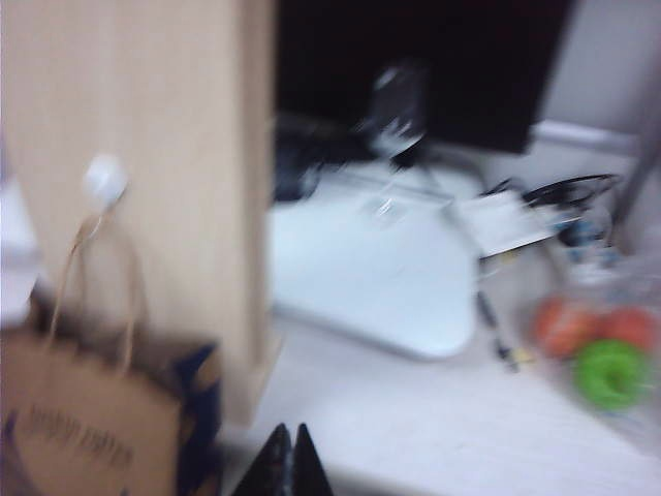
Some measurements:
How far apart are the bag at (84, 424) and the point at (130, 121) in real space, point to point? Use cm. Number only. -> 26.0
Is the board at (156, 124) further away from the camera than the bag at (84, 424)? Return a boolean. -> false
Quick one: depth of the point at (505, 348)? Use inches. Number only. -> 24.4
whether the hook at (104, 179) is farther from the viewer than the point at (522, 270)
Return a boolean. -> false
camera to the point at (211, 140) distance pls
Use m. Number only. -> 0.318
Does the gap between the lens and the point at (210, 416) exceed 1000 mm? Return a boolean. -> false
